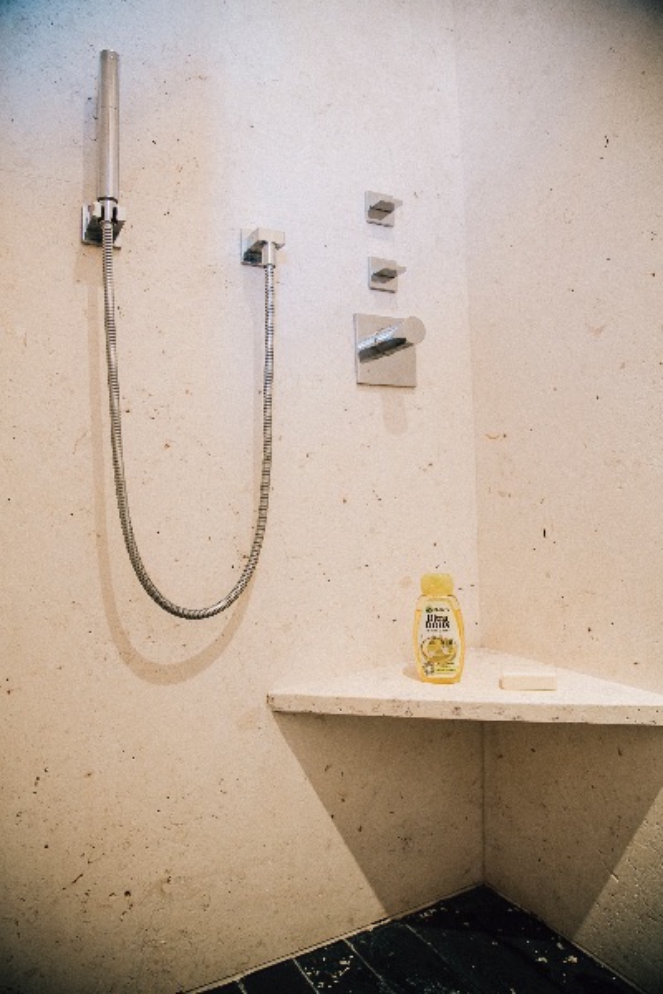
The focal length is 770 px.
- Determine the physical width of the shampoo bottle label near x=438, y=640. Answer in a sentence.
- It measures about 0.07 m.
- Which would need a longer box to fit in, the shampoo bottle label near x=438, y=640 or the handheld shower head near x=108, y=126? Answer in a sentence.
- I think the handheld shower head.
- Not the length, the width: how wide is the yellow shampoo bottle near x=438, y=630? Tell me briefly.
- About 0.08 m across.
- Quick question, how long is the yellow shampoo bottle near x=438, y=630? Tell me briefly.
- 0.18 m.
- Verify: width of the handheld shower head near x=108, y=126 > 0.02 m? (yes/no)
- Yes
